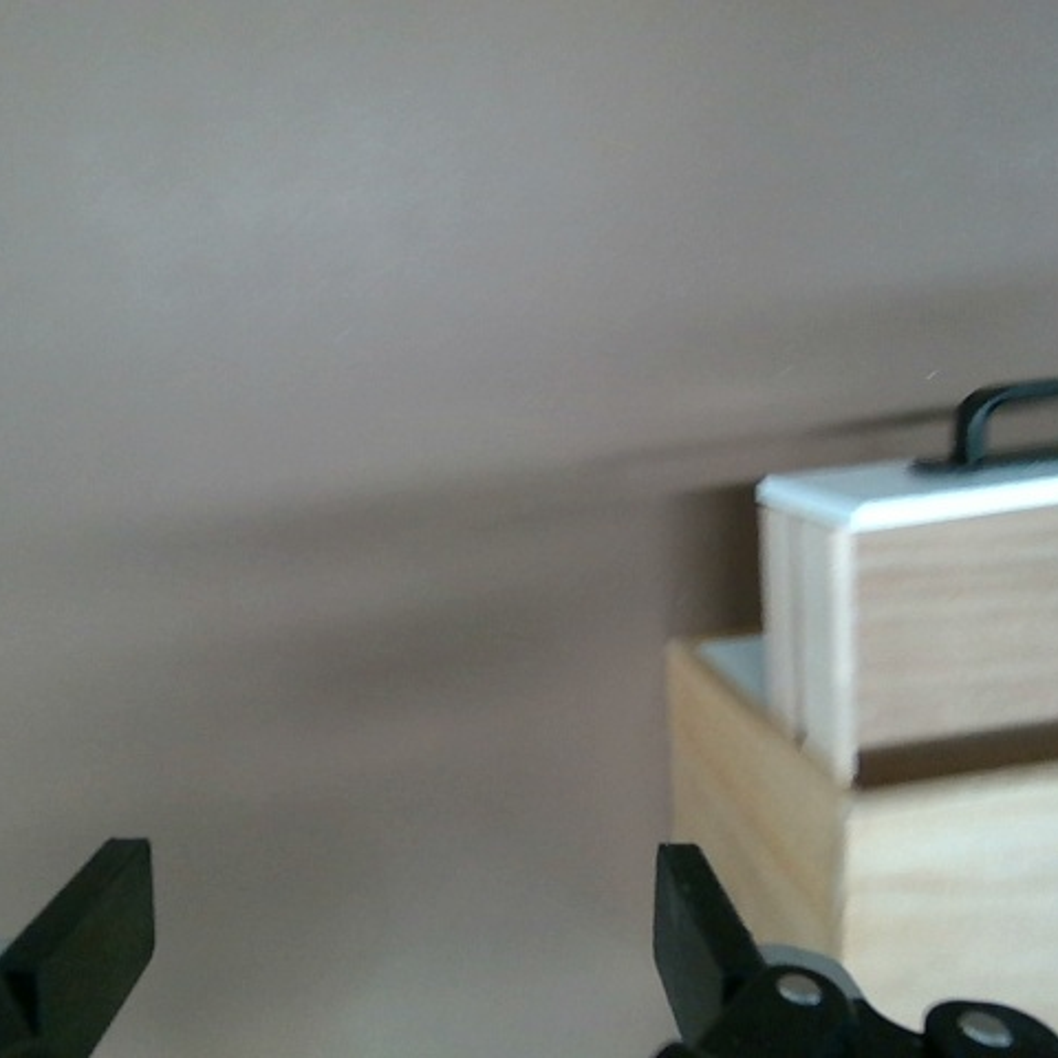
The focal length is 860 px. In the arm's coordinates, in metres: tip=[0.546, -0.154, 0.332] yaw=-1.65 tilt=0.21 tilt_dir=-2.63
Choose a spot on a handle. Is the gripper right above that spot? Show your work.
Handle: pixel (970, 419)
Going straight down, the gripper lands at: (372, 499)
Offset right in the picture ≈ 0.262 m
Offset up in the picture ≈ 0.052 m
Picture right, in the arm's axes = (cos(yaw), sin(yaw)) = (cos(-1.65), sin(-1.65)) = (-0.079, -0.997)
Picture up, in the arm's axes = (-sin(yaw), cos(yaw)) = (0.997, -0.079)
Move = offset right · picture right + offset up · picture up = 0.262 · (-0.079, -0.997) + 0.052 · (0.997, -0.079) = (0.031, -0.265) m
Target = tip + move = (0.546, -0.154) + (0.031, -0.265) = (0.577, -0.419) m
Distance to move = √(0.031² + (-0.265)²) = 0.267 m
Lined up (within 0.02 m)? 0.267 ≥ 0.02, so no
